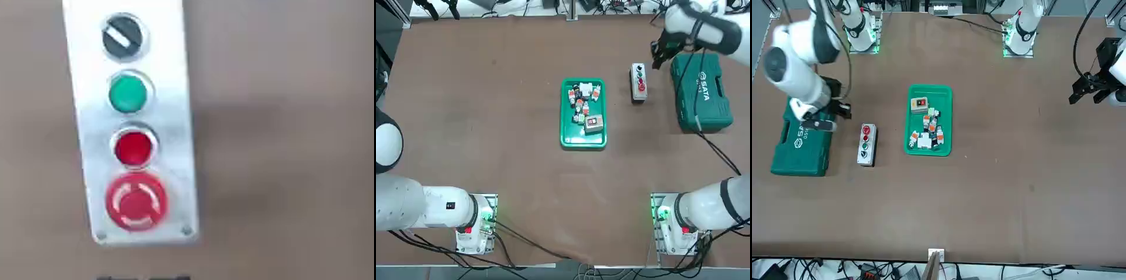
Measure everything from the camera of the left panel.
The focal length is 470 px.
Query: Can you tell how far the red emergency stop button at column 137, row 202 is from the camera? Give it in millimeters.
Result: It's 290 millimeters away.
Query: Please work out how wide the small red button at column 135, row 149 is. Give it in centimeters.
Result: About 2.3 centimeters across.
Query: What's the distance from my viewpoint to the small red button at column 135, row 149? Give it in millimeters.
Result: 290 millimeters from the camera.
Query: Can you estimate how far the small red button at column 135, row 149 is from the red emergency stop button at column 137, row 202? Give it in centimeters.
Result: Just about 3.2 centimeters.
